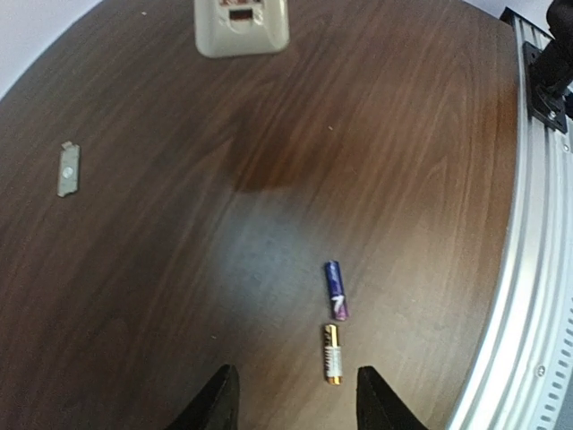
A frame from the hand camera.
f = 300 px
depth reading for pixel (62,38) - 13.3 inches
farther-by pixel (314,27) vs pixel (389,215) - 3.3 inches
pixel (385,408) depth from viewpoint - 2.6 inches
